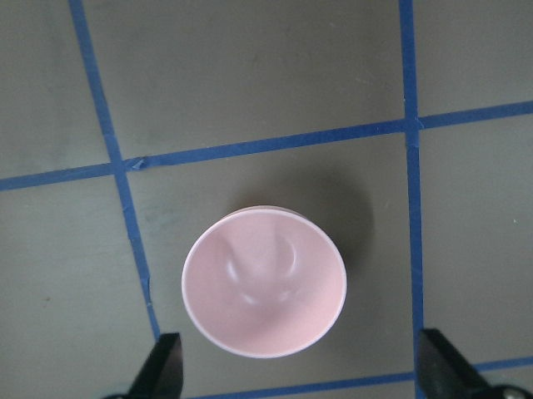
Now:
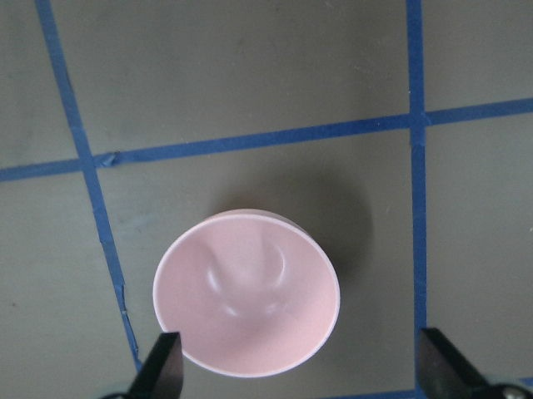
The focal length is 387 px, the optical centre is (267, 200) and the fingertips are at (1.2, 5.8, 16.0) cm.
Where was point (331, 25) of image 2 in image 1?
[335, 43]
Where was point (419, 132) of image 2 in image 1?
[413, 135]
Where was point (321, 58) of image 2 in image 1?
[326, 72]
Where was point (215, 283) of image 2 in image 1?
[234, 274]
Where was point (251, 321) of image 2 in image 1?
[265, 307]
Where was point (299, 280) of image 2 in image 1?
[309, 270]
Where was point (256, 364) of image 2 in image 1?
[272, 346]
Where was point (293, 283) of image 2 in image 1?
[303, 272]
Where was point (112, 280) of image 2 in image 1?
[138, 274]
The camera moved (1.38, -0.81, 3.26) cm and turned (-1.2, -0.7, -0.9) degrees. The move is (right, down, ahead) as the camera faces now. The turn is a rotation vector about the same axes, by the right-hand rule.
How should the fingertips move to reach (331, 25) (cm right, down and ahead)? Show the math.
Match in image 1: (335, 43)
Lens distortion: small
With the camera's turn undone = (335, 43) rotated by (1.2, 0.7, 0.9) degrees = (343, 34)
Shift in x = 343 − 331 = 12 px
Pixels from centre = 343 − 267 = 76 px
Depth = (focal length × move right − pixels from centre × move ahead) ÷ shift = (387 × 1.38 − 76 × 3.26) ÷ 12 = (534.06 − 247.76) ÷ 12 = 286.3 ÷ 12 = 23.9 cm
Right of the camera = (x − centre x) × depth ÷ focal length = (331 − 267) × 23.9 ÷ 387 = 4.0 cm
Down from the camera = (y − centre y) × depth ÷ focal length = (25 − 200) × 23.9 ÷ 387 = -10.8 cm
Offset = (right, down, depth) − fingertips = (4.0, -10.8, 23.9) − (1.2, 5.8, 16.0) = (2.8, -16.6, 7.9) cm
Between the fingers? no
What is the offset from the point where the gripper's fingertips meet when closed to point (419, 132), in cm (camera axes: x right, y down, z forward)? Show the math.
Match in image 1: (413, 135)
Lens distortion: small
With the camera's turn undone = (413, 135) rotated by (1.2, 0.7, 0.9) degrees = (420, 129)
Shift in y = 129 − 132 = -3 px, too small to triangulate
Depth by eye ≈ 26.5 cm
Right of the camera = (x − centre x) × depth ÷ focal length = (419 − 267) × 26.5 ÷ 387 = 10.4 cm
Down from the camera = (y − centre y) × depth ÷ focal length = (132 − 200) × 26.5 ÷ 387 = -4.7 cm
Offset = (right, down, depth) − fingertips = (10.4, -4.7, 26.5) − (1.2, 5.8, 16.0) = (9.2, -10.5, 10.5) cm
Between the fingers? no
